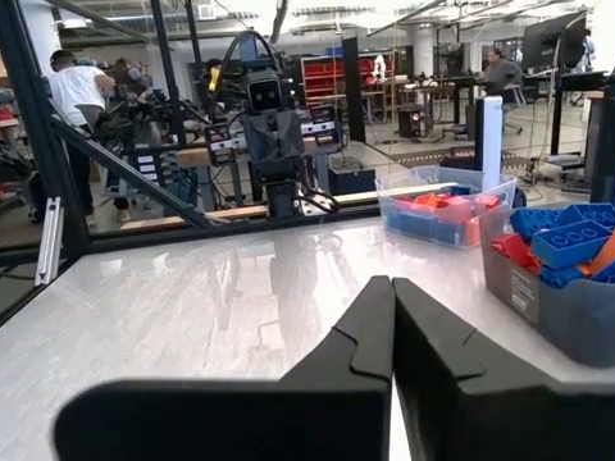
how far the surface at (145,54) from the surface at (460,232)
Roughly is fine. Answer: Approx. 4.2 m.
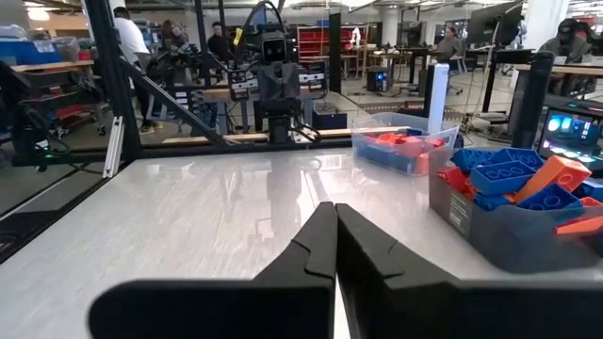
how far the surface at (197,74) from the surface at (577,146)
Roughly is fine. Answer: Approx. 3.1 m.
